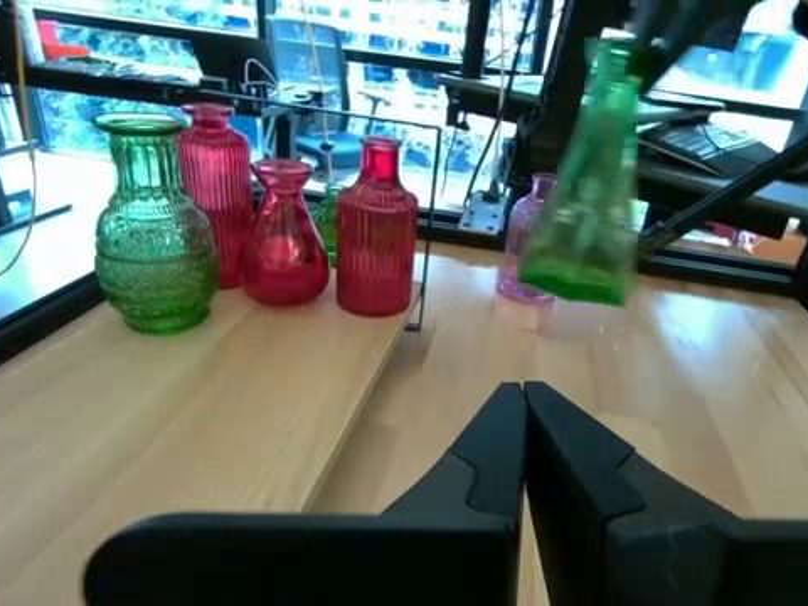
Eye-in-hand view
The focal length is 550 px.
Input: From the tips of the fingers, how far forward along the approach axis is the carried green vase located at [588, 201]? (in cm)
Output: 18.0
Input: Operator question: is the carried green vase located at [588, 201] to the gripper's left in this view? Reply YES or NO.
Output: NO.
